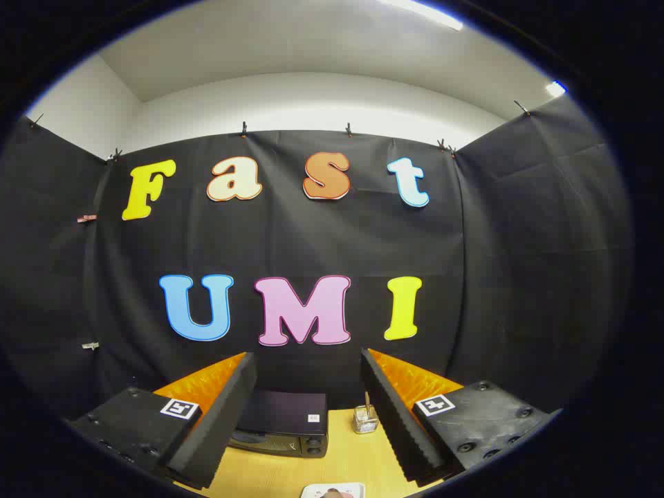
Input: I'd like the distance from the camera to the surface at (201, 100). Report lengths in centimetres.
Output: 92.2 cm.
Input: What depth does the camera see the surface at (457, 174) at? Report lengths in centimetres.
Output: 108.3 cm.
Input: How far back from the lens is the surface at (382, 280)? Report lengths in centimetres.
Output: 88.9 cm.
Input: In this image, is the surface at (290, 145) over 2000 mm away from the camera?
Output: No.
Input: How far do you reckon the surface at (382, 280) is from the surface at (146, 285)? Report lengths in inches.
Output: 39.5 in.
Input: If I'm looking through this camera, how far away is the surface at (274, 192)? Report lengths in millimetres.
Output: 864 mm.
